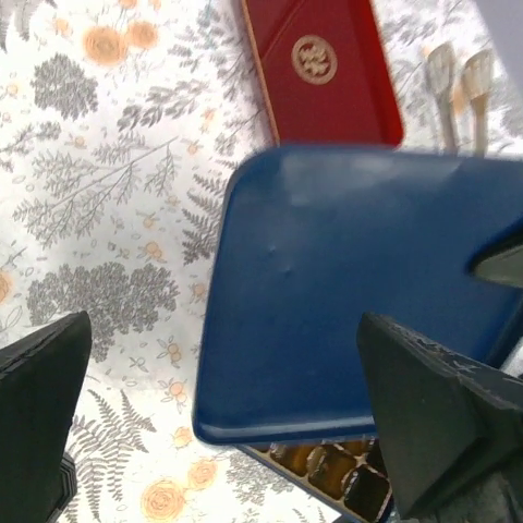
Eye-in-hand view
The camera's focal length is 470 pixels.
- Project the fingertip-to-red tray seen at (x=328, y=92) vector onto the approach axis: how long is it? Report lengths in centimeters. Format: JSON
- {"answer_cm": 40.8}
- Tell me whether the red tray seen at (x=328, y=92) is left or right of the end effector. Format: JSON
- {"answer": "right"}
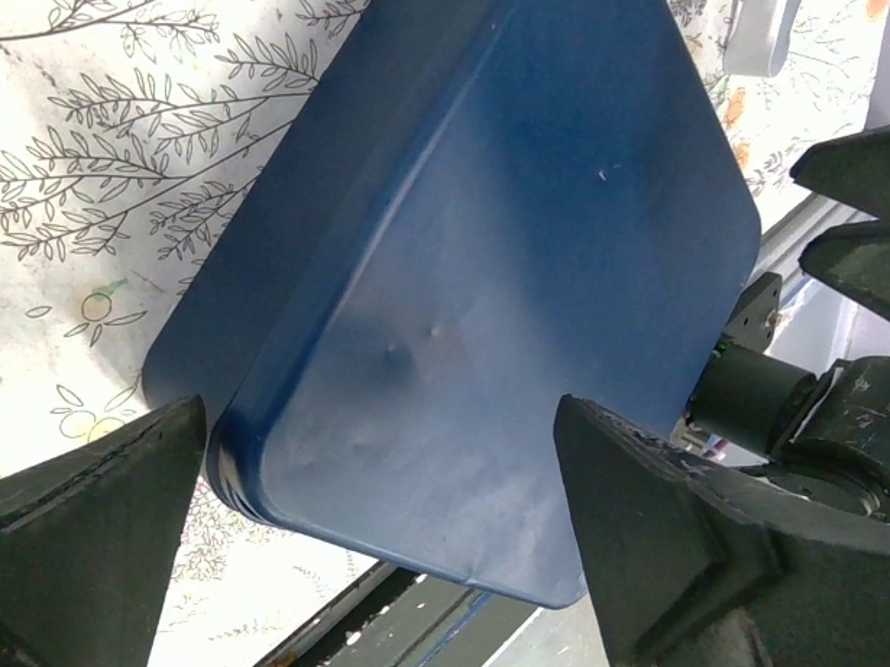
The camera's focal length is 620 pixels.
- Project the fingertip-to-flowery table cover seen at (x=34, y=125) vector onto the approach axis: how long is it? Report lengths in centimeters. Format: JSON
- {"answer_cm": 5.5}
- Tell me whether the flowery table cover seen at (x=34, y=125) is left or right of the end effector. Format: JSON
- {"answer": "left"}
